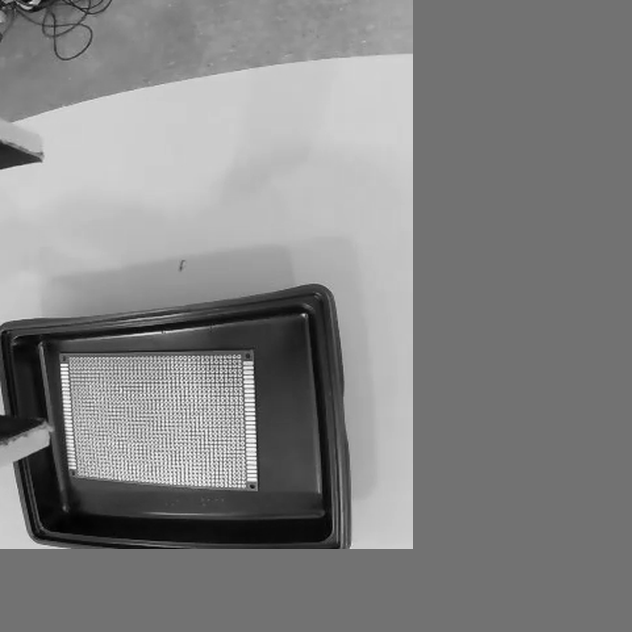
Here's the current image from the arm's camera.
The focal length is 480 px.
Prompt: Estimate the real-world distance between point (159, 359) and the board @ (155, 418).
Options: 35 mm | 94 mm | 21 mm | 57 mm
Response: 35 mm

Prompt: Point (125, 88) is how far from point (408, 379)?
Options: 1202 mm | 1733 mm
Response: 1202 mm

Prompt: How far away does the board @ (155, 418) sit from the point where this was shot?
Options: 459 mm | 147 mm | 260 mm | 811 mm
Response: 260 mm

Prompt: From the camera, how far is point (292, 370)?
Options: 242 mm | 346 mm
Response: 242 mm

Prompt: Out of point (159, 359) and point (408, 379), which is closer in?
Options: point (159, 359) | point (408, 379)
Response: point (408, 379)

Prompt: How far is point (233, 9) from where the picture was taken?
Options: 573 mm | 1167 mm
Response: 1167 mm

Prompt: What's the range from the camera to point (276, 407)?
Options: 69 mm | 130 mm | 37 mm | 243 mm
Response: 243 mm

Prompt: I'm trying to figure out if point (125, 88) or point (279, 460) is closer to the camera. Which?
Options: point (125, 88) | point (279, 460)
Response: point (279, 460)

